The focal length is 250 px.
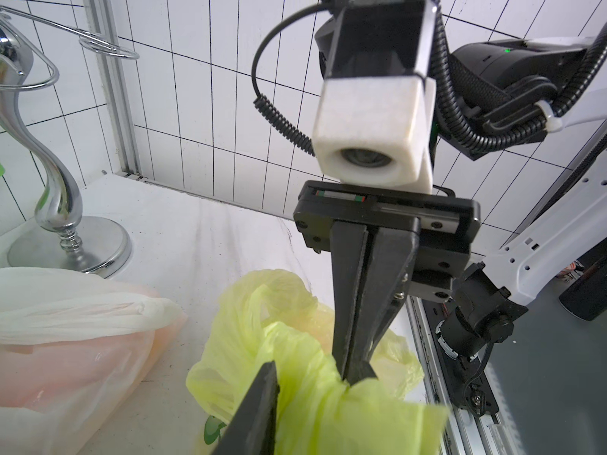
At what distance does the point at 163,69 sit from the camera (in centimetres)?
53.7

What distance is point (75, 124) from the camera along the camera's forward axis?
0.512m

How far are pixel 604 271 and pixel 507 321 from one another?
0.383 m

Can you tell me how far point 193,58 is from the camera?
1.696 feet

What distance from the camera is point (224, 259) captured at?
475 mm

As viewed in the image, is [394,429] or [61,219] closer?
[394,429]

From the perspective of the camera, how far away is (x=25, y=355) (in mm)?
233

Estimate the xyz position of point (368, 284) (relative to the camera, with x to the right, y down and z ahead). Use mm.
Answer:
(32, 26, 122)

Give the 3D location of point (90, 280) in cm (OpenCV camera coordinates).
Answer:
(-23.0, 5.4, 28.3)

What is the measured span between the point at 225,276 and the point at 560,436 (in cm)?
55.1

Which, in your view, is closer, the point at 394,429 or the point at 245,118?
the point at 394,429

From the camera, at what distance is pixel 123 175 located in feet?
2.084

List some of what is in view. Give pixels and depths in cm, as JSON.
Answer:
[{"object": "chrome stand", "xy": [56, 189], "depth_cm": 35.6}]

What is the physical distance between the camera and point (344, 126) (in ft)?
0.241

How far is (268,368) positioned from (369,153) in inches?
2.90

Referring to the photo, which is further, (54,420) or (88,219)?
(88,219)

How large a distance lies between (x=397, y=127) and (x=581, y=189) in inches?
15.11

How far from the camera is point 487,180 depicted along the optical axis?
0.562 meters
